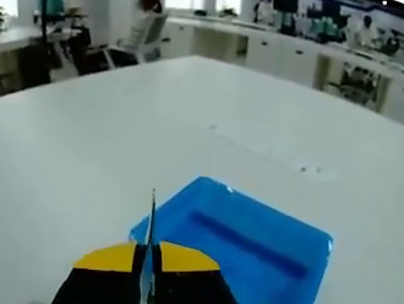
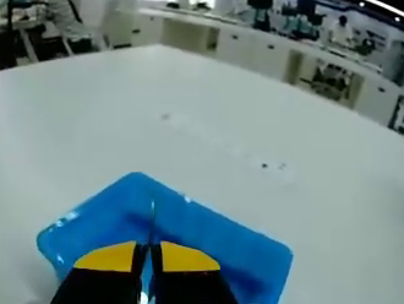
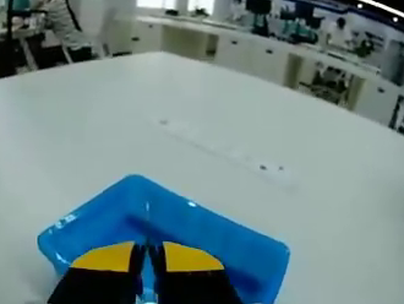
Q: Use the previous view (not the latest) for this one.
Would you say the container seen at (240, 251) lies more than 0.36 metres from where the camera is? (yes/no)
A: no
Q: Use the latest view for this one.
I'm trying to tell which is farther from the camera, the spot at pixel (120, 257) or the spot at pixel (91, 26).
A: the spot at pixel (91, 26)
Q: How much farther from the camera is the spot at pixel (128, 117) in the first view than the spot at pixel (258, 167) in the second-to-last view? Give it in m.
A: 0.127 metres
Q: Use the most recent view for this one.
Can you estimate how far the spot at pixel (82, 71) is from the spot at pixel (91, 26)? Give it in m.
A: roughly 3.836 metres
